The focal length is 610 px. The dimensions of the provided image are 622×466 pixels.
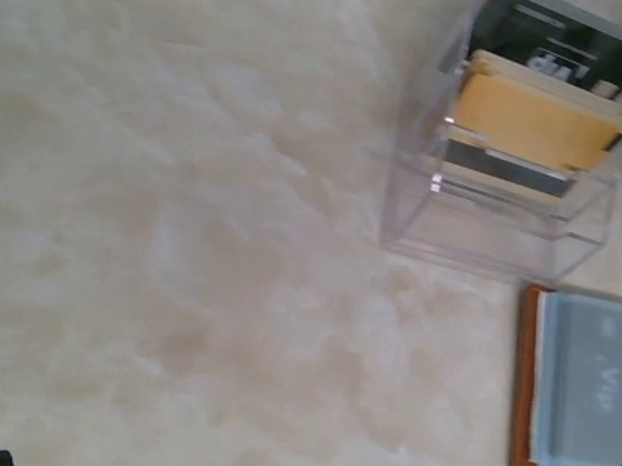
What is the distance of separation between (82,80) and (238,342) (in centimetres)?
14.6

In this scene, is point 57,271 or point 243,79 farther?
point 243,79

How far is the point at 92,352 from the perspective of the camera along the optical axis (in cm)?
26.2

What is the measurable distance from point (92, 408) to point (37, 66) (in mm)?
160

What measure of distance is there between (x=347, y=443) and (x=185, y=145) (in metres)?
0.166

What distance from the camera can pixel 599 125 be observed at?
0.304 metres

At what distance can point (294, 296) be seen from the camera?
298mm

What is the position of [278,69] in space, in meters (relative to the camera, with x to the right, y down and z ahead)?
(-0.017, -0.087, 0.328)

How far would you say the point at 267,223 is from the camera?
30.4 centimetres

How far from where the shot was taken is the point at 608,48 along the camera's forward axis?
0.997ft

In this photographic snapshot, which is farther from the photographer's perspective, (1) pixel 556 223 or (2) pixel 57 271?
(1) pixel 556 223

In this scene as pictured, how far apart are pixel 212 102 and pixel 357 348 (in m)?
0.144

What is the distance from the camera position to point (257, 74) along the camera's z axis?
0.323 meters

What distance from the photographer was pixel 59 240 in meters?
0.270

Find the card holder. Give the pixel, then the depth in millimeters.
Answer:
[529,399], 319 millimeters

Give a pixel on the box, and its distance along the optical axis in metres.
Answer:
(506, 159), 0.313 metres

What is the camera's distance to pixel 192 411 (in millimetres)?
269

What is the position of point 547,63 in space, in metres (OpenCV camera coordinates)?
(0.121, -0.086, 0.312)

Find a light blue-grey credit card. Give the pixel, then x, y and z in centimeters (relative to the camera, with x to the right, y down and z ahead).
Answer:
(595, 380), at (15.7, 8.1, 32.8)

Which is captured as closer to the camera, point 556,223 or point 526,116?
point 526,116
